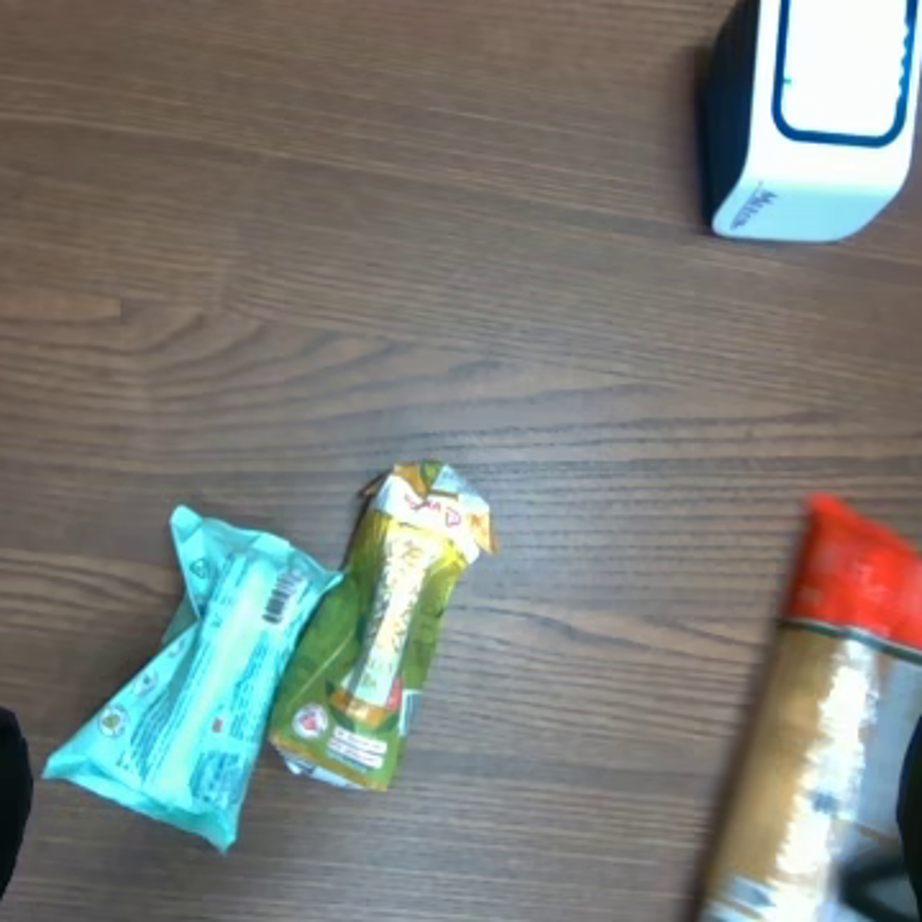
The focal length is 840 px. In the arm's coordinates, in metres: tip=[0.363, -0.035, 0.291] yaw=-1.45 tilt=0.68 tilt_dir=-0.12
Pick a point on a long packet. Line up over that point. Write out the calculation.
Long packet: at (354, 679)
Going straight down, the gripper lands at: (331, 667)
Error right in the picture ≈ 0.010 m
Error up in the picture ≈ -0.004 m
Picture right, in the arm's axes = (cos(yaw), sin(yaw)) = (cos(-1.45), sin(-1.45)) = (0.121, -0.993)
Picture up, in the arm's axes = (-sin(yaw), cos(yaw)) = (0.993, 0.121)
Move = error right × picture right + error up × picture up = 0.010 × (0.121, -0.993) + (-0.004) × (0.993, 0.121) = (-0.003, -0.010) m
Goal = tip + move = (0.363, -0.035) + (-0.003, -0.010) = (0.360, -0.045) m
Distance to move = √((-0.003)² + (-0.010)²) = 0.010 m
Lined up to begin with (within 0.02 m)? 0.010 < 0.02, so yes
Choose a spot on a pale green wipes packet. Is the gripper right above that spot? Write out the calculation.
Pale green wipes packet: at (167, 751)
Going straight down, the gripper lands at: (331, 667)
Error right in the picture ≈ -0.065 m
Error up in the picture ≈ -0.033 m
Picture right, in the arm's axes = (cos(yaw), sin(yaw)) = (cos(-1.45), sin(-1.45)) = (0.121, -0.993)
Picture up, in the arm's axes = (-sin(yaw), cos(yaw)) = (0.993, 0.121)
Move = error right × picture right + error up × picture up = -0.065 × (0.121, -0.993) + (-0.033) × (0.993, 0.121) = (-0.041, 0.061) m
Goal = tip + move = (0.363, -0.035) + (-0.041, 0.061) = (0.322, 0.026) m
Distance to move = √((-0.041)² + 0.061²) = 0.073 m
Lined up (within 0.02 m)? 0.073 ≥ 0.02, so no
